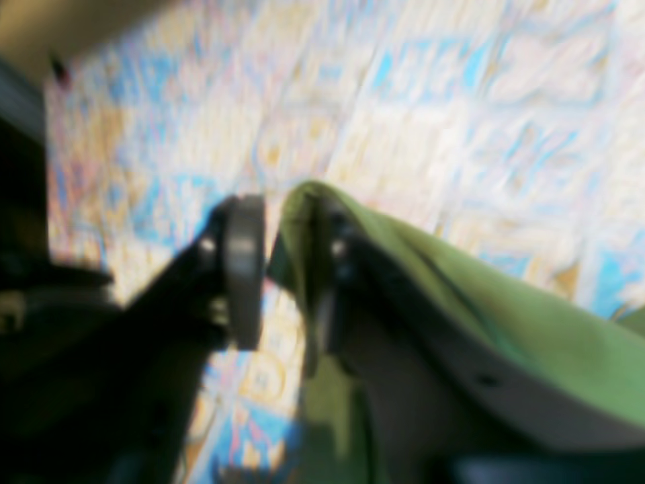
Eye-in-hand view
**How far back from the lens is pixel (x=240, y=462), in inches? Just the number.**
8.8

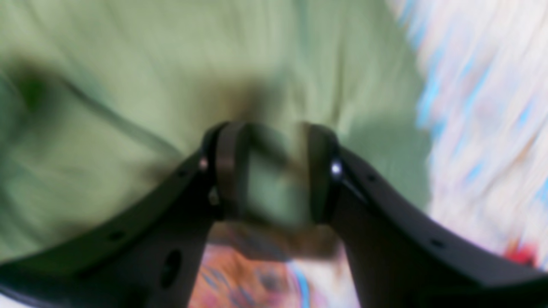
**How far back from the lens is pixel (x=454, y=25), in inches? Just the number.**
4.7

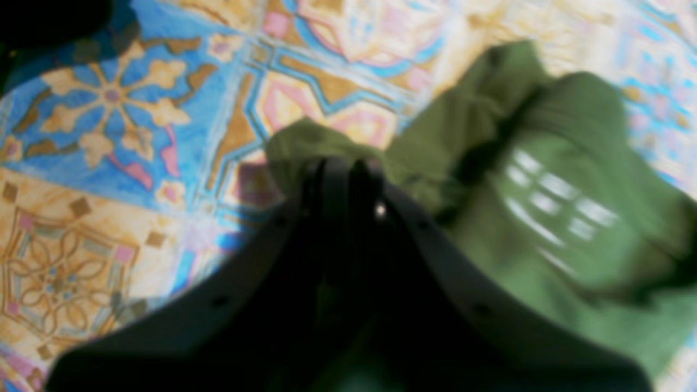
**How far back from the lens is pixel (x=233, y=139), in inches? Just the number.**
5.7

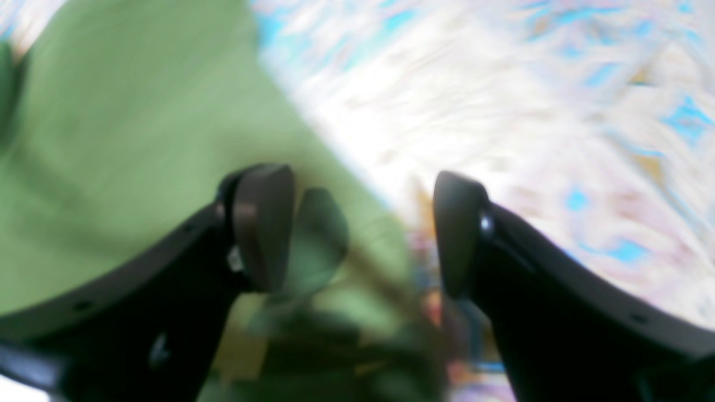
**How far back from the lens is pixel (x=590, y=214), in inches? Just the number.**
5.2

